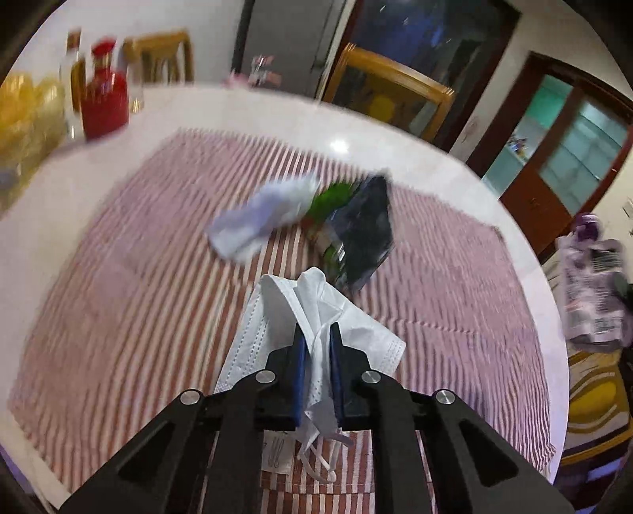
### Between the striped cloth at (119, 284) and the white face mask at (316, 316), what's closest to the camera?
The white face mask

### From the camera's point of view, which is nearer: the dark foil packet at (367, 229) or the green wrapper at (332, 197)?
The dark foil packet

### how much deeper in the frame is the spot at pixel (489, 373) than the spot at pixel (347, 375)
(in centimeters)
11.1 cm

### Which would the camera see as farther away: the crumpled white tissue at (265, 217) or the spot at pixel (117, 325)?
The crumpled white tissue at (265, 217)

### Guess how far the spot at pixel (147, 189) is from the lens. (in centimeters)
21.2 cm

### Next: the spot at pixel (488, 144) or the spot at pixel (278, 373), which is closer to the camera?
The spot at pixel (278, 373)

